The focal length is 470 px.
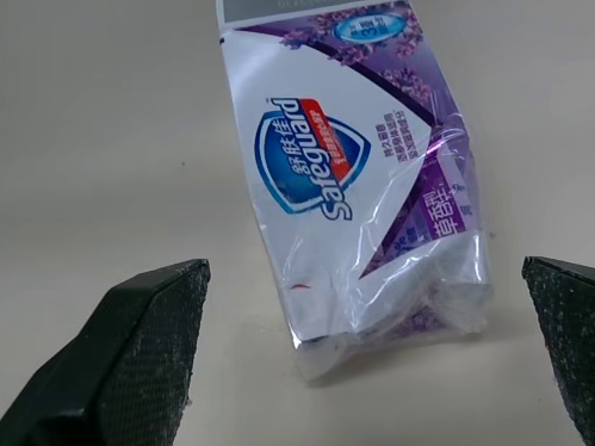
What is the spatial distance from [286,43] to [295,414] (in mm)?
106

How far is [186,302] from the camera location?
0.090 m

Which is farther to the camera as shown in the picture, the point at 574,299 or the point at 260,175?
the point at 260,175

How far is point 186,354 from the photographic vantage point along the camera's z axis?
8.8cm

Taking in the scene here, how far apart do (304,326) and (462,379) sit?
0.046m

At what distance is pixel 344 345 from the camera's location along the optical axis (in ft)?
0.349

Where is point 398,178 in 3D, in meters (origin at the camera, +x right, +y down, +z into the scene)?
(0.026, -0.011, 0.117)

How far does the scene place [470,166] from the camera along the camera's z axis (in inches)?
4.59

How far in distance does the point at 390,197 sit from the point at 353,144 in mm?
18

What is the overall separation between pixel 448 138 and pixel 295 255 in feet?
0.166

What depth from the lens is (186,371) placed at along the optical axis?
88mm

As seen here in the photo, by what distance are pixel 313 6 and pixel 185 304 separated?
110mm

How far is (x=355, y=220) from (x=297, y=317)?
28 mm

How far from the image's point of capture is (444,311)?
113mm

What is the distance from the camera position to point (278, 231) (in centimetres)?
11.4

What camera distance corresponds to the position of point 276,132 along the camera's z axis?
0.413ft

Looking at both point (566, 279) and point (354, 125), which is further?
point (354, 125)

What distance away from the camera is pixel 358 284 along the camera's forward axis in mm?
107

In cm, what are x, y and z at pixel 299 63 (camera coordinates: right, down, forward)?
(0.1, -4.6, 13.8)

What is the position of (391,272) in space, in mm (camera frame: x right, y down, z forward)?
(22, 11, 107)
